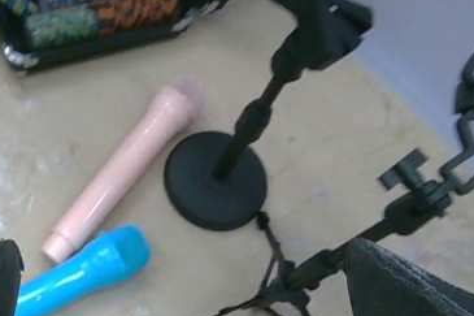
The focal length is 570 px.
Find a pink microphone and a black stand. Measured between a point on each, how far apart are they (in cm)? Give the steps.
Pink microphone: at (174, 107), depth ≈ 56.9 cm
Black stand: at (216, 178), depth ≈ 57.6 cm
Offset in the image plane ≈ 8.3 cm
Depth offset = 57.6 - 56.9 = 0.7 cm
Total distance = √(offset in the image plane² + depth offset²) = √(8.3² + 0.7²) = 8.3 cm
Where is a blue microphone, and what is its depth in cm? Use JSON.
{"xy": [113, 256], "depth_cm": 49.1}
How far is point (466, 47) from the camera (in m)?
0.63
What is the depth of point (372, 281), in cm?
12.9
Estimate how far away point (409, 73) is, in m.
0.70
